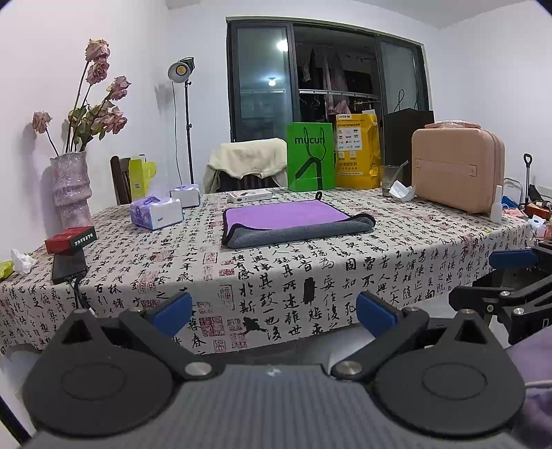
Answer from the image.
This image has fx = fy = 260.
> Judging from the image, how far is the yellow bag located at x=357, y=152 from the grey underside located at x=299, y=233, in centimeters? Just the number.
65.0
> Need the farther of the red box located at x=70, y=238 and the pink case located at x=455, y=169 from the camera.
pink case
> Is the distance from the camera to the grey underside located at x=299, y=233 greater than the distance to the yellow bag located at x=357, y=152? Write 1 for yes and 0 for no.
0
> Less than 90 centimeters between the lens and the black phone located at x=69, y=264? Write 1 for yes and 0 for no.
1
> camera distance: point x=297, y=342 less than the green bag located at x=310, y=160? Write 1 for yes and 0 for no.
1
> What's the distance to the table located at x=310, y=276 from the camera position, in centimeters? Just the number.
36.2
